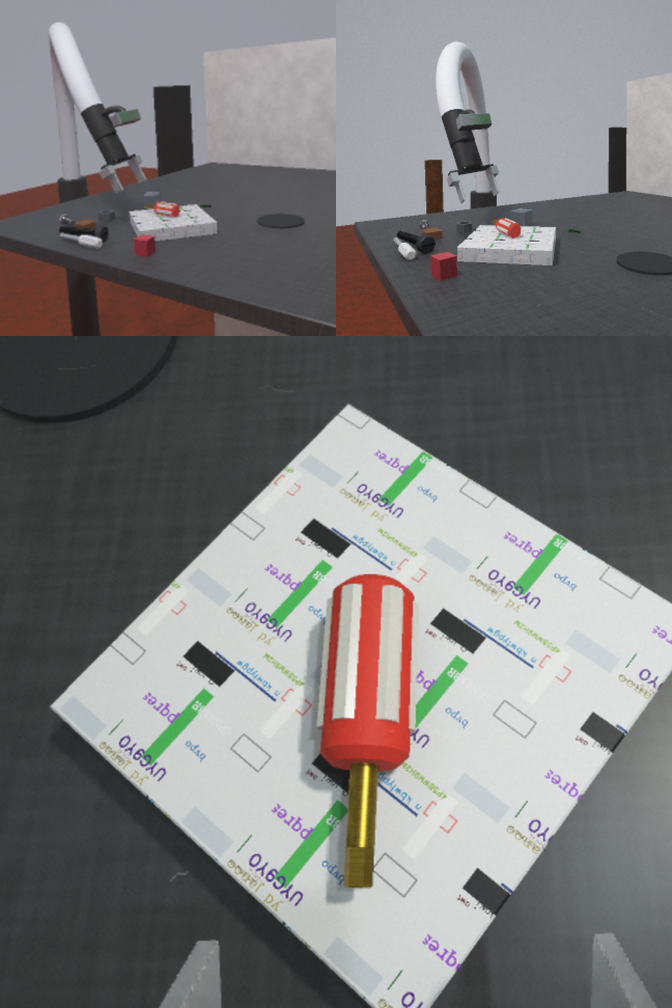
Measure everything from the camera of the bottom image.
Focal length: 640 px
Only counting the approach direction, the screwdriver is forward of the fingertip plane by 6.0 cm.
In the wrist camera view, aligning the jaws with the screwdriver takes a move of 1.0 cm left and 4.4 cm up.
